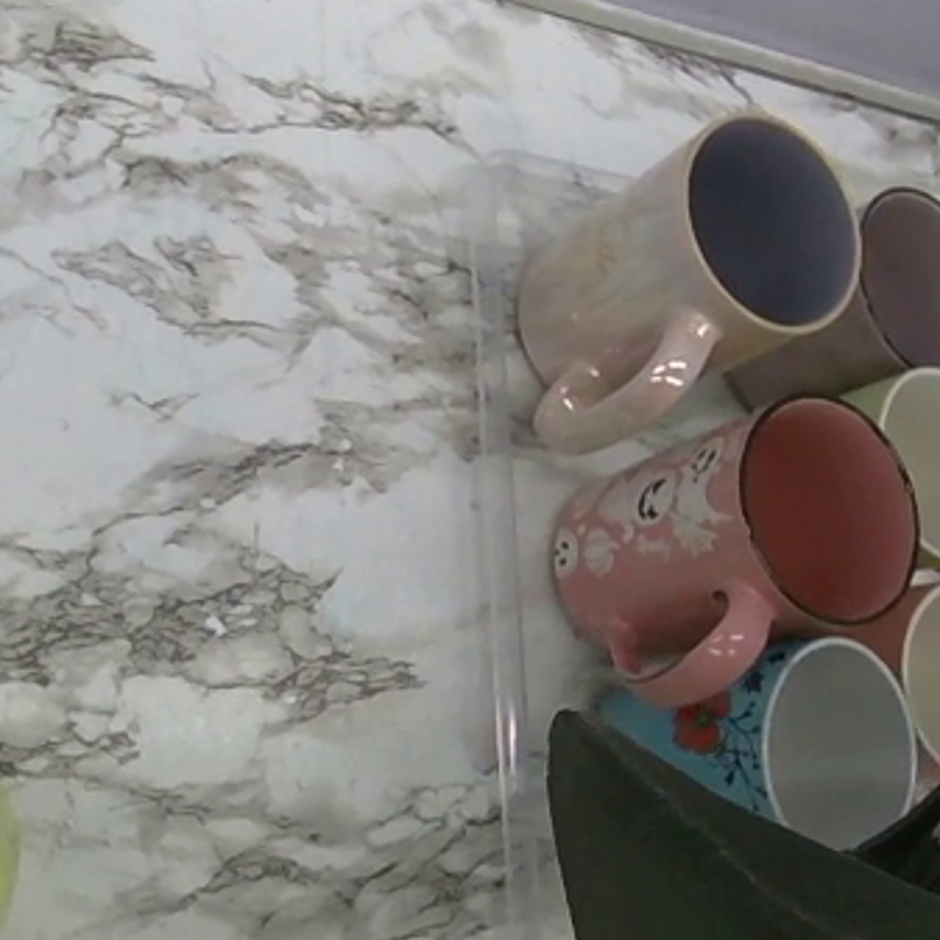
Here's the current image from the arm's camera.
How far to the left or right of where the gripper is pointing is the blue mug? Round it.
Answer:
0.19 m right
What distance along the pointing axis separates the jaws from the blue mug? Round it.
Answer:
0.14 m
